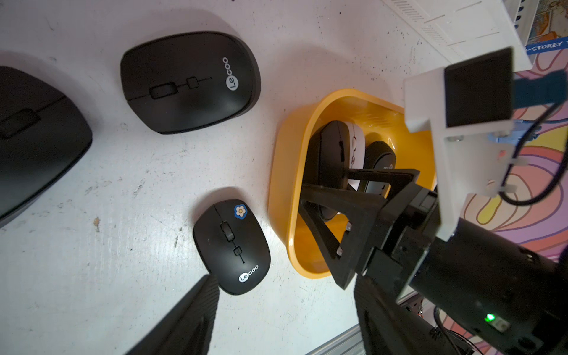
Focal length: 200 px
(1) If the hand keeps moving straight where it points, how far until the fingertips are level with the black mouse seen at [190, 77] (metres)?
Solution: 0.087 m
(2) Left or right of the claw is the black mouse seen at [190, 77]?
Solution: left
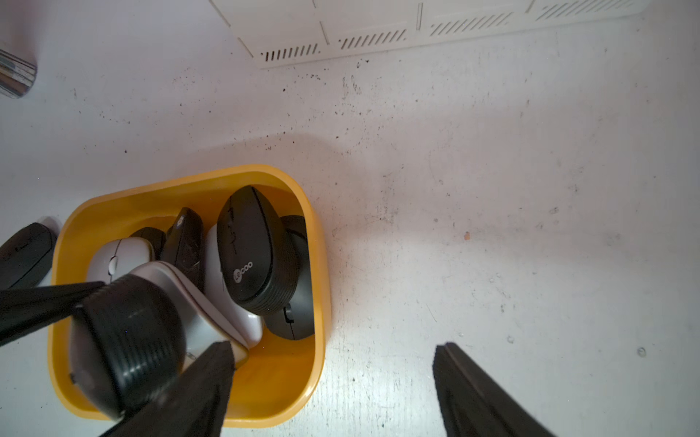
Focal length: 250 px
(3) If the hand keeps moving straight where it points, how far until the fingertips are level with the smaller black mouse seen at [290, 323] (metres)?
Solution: 0.083 m
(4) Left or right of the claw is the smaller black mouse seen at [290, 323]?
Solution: left
